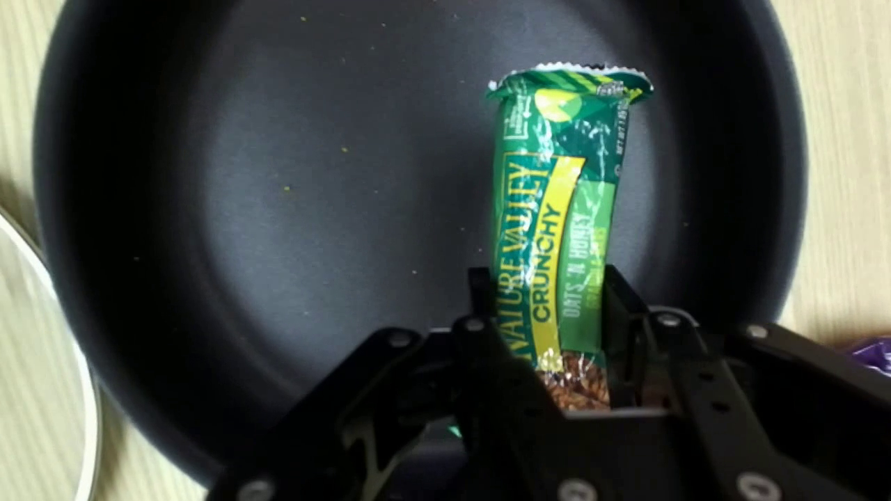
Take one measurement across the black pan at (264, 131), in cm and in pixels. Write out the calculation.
Physical size ≈ 27.7 cm
Edges: (42, 241), (798, 241)
Apparent size = 798 − 42 = 756 px
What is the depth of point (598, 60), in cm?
23.9
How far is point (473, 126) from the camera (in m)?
0.24
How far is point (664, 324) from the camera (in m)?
0.12
